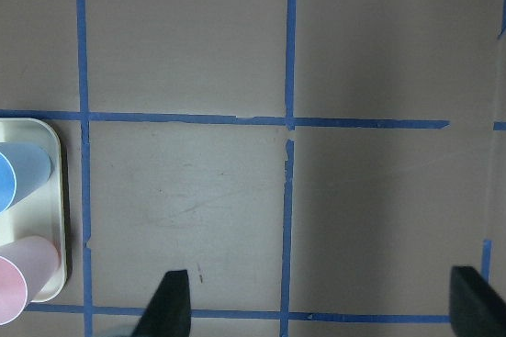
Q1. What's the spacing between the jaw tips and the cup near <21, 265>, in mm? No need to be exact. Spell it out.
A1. four hundred four millimetres

